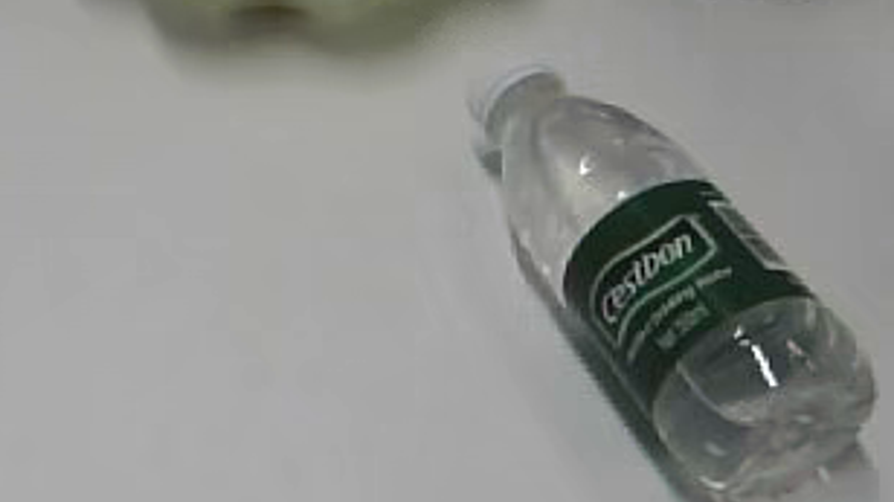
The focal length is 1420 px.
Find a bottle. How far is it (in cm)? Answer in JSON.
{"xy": [744, 375], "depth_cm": 39.3}
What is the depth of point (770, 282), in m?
0.40
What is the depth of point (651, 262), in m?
0.41
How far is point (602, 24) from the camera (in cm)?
57.0
